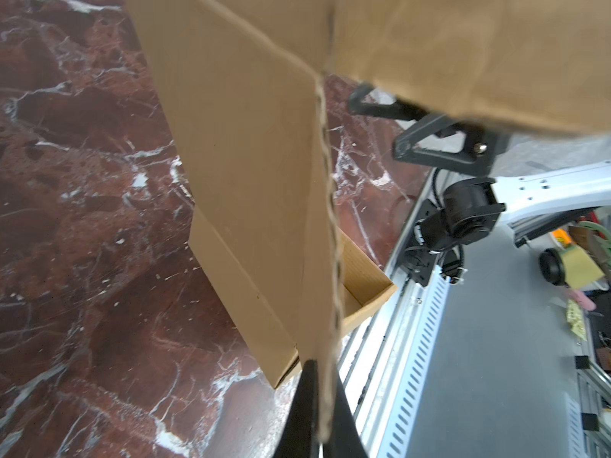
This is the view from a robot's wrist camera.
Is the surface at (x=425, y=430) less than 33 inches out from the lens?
yep
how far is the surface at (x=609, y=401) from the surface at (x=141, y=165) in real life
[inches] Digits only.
41.2
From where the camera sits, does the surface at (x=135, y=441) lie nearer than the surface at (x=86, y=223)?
yep
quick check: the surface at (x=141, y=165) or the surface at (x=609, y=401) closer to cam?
surface at (x=141, y=165)
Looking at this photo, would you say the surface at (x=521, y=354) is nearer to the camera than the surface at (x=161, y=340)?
nope
